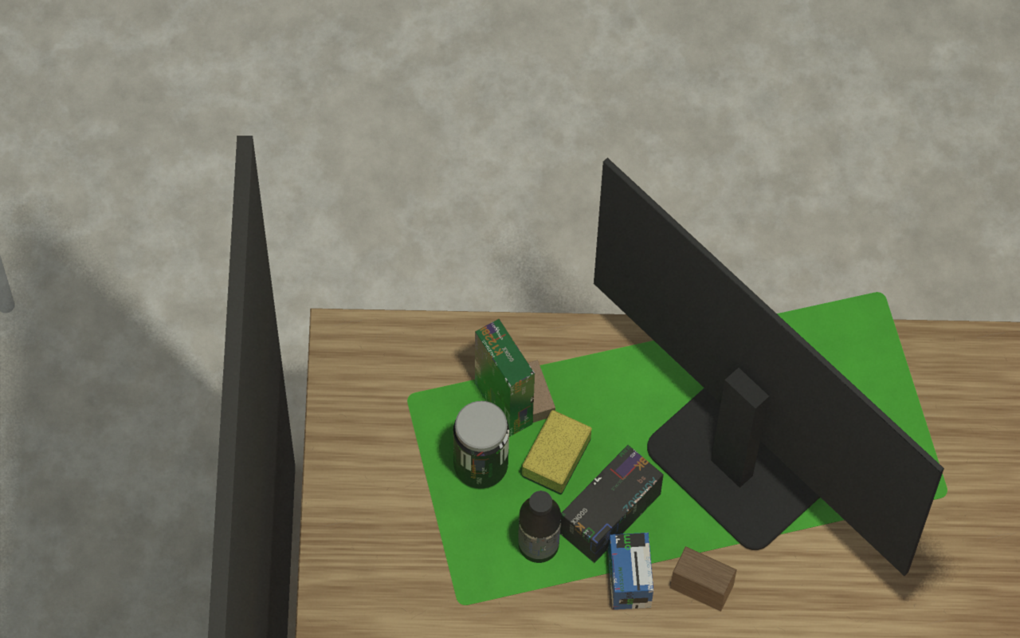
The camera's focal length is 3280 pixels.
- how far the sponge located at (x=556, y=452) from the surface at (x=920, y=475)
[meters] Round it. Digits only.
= 0.6
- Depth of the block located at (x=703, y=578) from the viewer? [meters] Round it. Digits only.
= 4.3
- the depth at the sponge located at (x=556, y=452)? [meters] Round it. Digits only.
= 4.4
